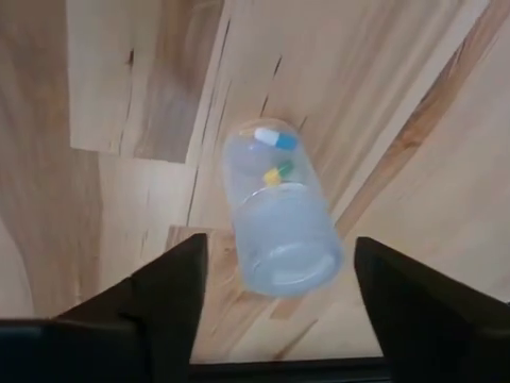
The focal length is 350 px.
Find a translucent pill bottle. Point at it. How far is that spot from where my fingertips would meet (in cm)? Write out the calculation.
Where the fingertips would meet: at (287, 255), depth ≈ 11.0 cm
Translucent pill bottle: at (279, 214), depth ≈ 11.0 cm
Ahead = object depth - fingertip depth = 11.0 - 11.0 = 0.0 cm
Right of the fingertips ≈ -0.2 cm
Down from the fingertips ≈ -1.3 cm
Distance = √(ahead² + right² + down²) = √(0.0² + (-0.2)² + (-1.3)²) = 1.3 cm
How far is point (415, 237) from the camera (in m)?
0.212
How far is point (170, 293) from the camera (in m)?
0.072
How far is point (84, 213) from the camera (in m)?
0.157
